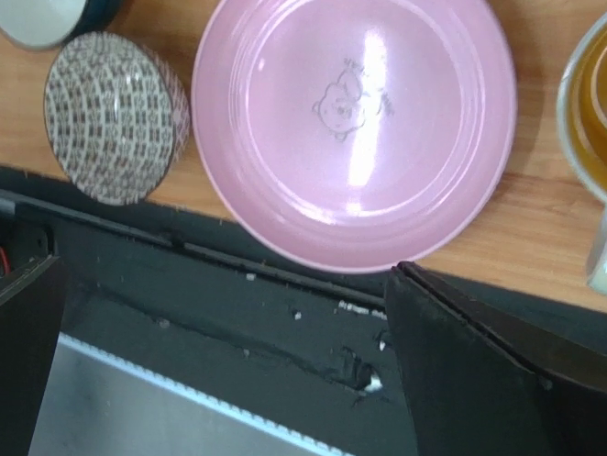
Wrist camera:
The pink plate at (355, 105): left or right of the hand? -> Relative to the end effector, the pink plate at (355, 105) falls on the right.
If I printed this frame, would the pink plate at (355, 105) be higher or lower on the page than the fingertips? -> The pink plate at (355, 105) is higher in the frame.
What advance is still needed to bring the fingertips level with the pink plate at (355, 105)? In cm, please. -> The pink plate at (355, 105) lies ahead of the gripper tips, along the gripper axis, by 20.2 cm.
